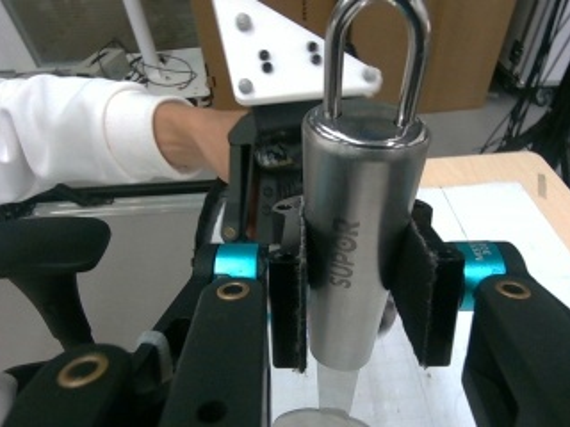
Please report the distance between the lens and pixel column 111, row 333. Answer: 122.6cm
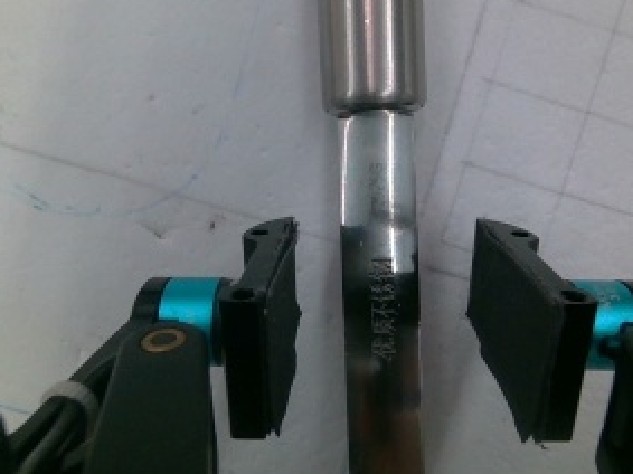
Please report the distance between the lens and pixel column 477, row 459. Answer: 12.2cm
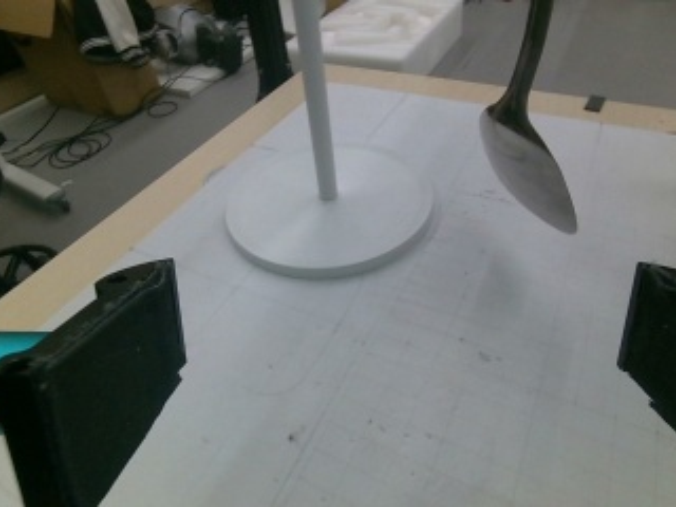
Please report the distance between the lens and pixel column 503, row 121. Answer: 29.1cm
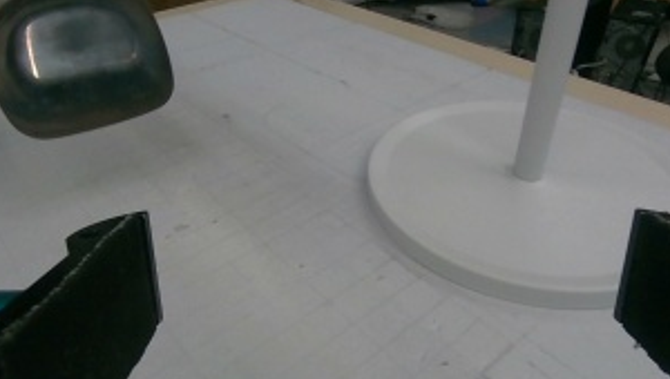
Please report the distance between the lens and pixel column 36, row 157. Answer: 37.2cm
